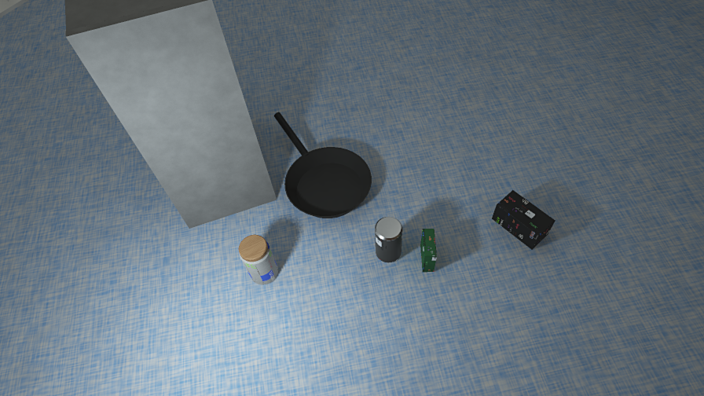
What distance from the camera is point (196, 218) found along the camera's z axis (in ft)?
4.267

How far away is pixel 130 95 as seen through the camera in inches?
36.99

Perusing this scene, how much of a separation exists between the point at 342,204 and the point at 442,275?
13.11 inches

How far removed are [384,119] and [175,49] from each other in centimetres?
74.9

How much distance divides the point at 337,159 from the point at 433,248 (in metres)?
0.421

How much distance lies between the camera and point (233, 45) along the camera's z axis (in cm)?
176.1

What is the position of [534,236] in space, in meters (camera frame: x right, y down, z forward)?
(0.446, 0.093, 1.185)

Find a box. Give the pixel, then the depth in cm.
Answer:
(522, 219), 120.1 cm

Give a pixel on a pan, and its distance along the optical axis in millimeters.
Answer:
(325,178), 1389 millimeters

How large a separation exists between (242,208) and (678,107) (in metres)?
1.335

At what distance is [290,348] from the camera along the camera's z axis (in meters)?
1.121

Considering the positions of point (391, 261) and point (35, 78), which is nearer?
point (391, 261)

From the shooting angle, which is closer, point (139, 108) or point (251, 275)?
point (139, 108)

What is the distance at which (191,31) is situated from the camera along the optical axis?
2.895ft

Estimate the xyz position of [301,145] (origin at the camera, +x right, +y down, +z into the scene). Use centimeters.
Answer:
(-14.7, -15.1, 140.4)

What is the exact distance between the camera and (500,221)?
1263 millimetres

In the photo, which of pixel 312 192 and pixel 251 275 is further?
pixel 312 192

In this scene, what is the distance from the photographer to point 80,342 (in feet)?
3.794

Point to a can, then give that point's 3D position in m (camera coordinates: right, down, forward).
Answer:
(388, 239), at (0.085, 0.096, 1.133)

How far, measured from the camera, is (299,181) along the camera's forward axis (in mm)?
1389
